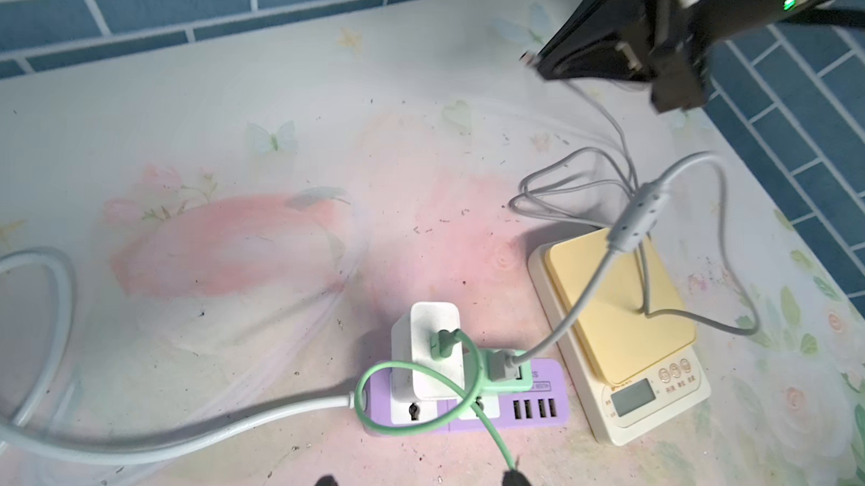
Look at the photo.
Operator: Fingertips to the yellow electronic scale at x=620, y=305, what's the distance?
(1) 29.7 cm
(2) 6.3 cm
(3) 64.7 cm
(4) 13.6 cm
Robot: (1)
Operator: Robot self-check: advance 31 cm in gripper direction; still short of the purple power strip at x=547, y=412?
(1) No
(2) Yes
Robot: (1)
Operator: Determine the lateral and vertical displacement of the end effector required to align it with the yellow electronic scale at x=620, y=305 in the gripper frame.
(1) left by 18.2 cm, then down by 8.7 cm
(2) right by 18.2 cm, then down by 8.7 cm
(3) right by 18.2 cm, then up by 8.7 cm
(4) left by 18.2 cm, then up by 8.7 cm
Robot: (2)
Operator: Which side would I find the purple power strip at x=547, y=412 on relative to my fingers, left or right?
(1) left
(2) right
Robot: (2)
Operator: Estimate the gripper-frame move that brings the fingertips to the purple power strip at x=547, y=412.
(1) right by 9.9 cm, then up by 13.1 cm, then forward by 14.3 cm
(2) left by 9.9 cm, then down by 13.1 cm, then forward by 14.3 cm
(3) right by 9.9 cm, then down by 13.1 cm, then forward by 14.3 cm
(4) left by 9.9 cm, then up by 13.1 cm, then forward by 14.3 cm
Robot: (3)
